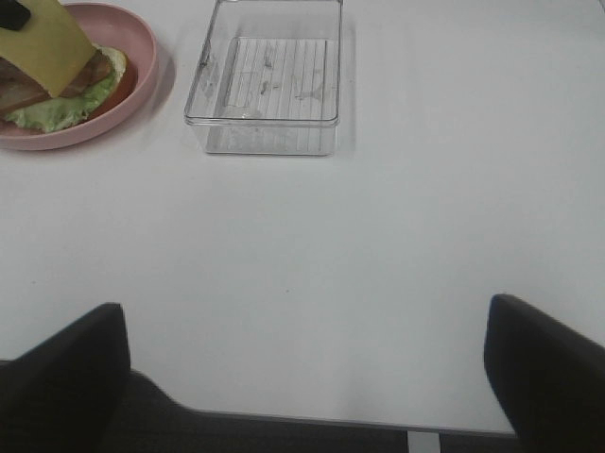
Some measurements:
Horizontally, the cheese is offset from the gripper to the left.
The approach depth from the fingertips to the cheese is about 35.0 cm.
